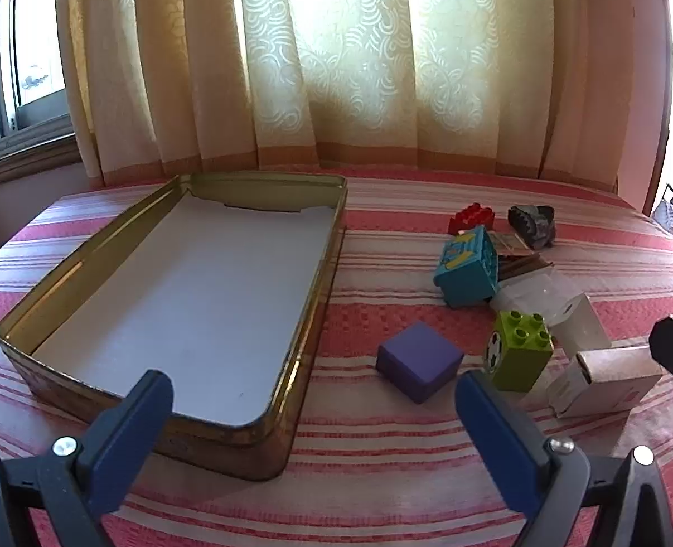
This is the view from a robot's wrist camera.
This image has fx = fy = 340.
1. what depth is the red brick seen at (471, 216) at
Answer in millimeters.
The red brick seen at (471, 216) is at a depth of 354 millimeters.
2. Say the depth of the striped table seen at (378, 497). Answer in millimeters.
The striped table seen at (378, 497) lies at roughly 135 millimeters from the camera.
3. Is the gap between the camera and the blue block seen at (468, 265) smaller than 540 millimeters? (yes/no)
Yes.
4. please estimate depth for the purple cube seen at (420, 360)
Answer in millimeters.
Seen from the camera, the purple cube seen at (420, 360) lies at a depth of 185 millimeters.
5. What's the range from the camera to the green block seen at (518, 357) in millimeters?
Seen from the camera, the green block seen at (518, 357) lies at a depth of 170 millimeters.
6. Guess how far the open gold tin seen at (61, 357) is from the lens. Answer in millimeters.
The open gold tin seen at (61, 357) appears at a camera distance of 172 millimeters.
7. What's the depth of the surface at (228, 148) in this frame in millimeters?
The camera is separated from the surface at (228, 148) by 489 millimeters.
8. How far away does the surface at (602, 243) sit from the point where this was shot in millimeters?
The camera sees the surface at (602, 243) at a depth of 366 millimeters.
